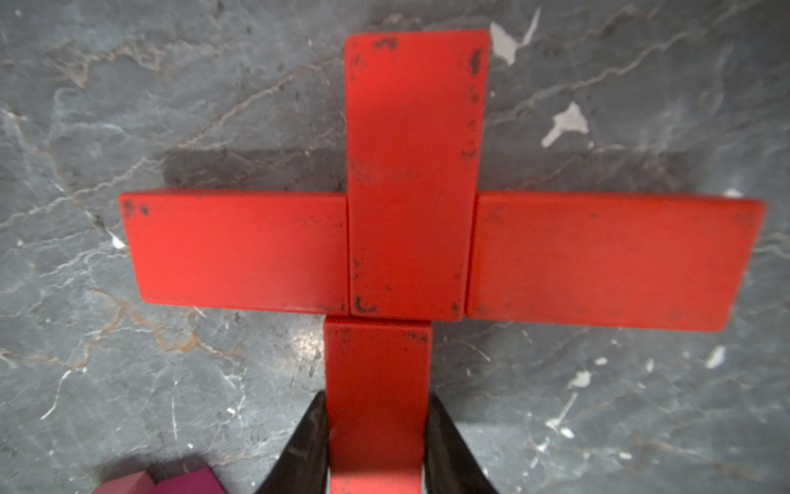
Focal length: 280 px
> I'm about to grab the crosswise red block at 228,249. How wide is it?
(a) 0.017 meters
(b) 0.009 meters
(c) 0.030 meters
(c)
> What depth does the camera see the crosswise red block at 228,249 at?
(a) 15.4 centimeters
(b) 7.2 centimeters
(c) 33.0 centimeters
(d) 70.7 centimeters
(b)
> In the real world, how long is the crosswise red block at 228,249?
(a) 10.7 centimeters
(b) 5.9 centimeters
(b)
